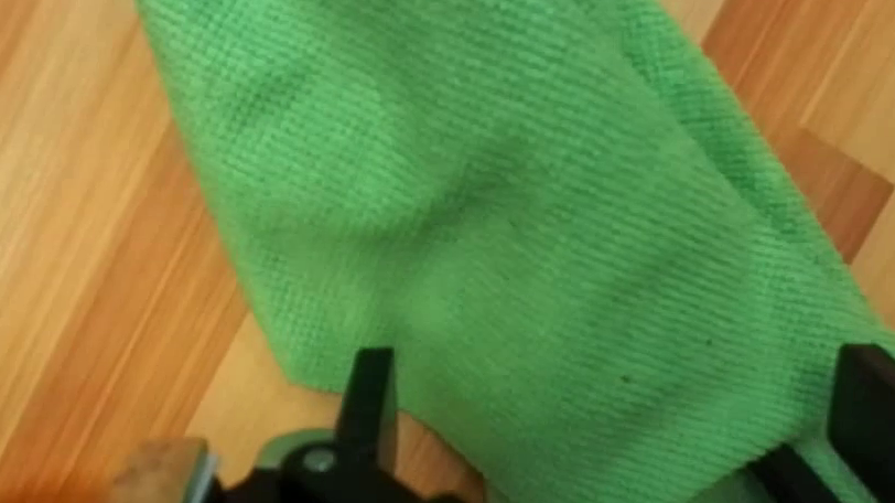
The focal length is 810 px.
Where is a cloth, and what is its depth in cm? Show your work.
Position in the image: (505, 200)
Edges: (304, 383), (721, 82)
Apparent size = √((721 - 304)² + (383 - 82)²) = 514 px
Real size ≈ 10.5 cm
Distance = focal length · real size / apparent size = 810 · 10.5 / 514 = 16.5 cm
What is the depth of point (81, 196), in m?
0.159
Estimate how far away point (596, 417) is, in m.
0.164
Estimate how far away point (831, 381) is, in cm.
16.7
